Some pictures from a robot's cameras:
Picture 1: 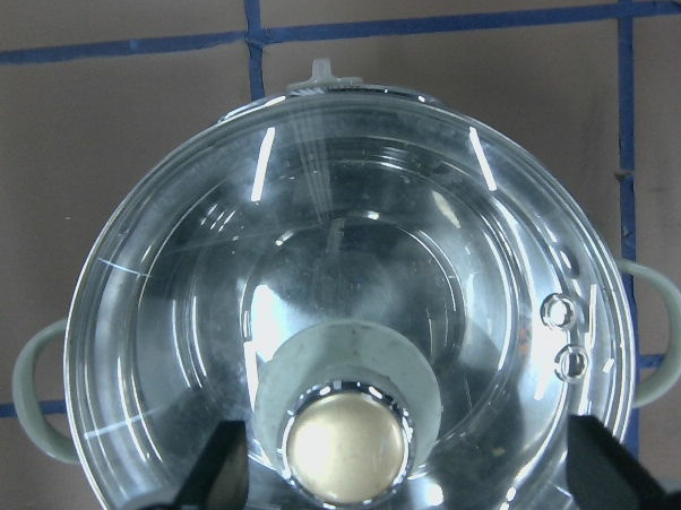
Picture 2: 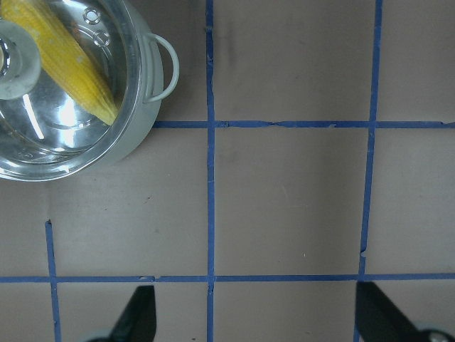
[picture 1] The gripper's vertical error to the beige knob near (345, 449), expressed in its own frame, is 0.9 cm down.
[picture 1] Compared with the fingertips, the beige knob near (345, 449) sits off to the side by 1.8 cm to the left.
